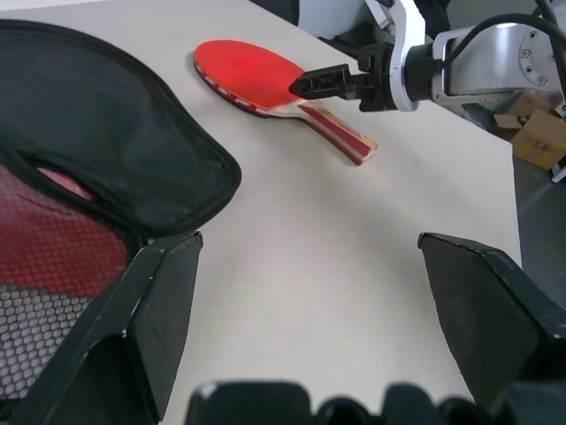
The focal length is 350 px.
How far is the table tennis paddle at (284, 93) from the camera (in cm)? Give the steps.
Real span: about 19.8 cm
Endpoints: (195, 49), (349, 126)
Span in pixels = sqrt((349 - 195)^2 + (126 - 49)^2) = 172 px
Depth = focal length * real span / span in pixels = 350 * 19.8 / 172 = 40.3 cm
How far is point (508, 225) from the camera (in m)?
0.40
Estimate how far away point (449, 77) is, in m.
0.28
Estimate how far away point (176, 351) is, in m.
0.08
